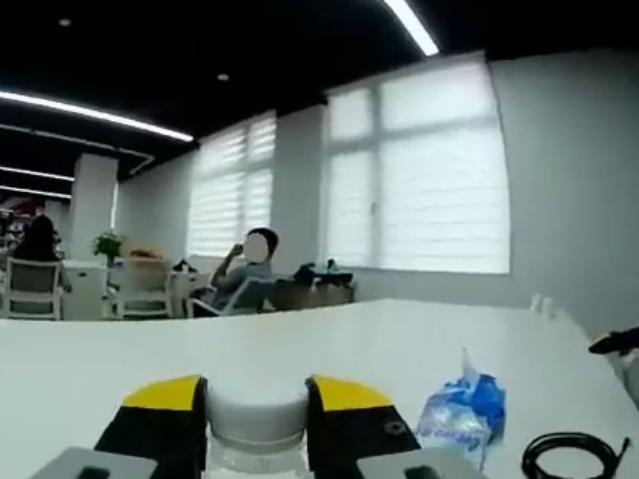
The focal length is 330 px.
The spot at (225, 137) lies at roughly 4.3 metres from the camera.
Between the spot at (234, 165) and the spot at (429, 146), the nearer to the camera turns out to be the spot at (429, 146).
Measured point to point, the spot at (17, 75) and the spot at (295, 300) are 4.3 metres apart.
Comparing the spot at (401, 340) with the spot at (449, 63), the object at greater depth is the spot at (449, 63).
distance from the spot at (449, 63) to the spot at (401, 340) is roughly 2.5 metres
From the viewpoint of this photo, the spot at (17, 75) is 2.3 metres away.
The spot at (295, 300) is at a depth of 2.5 metres.
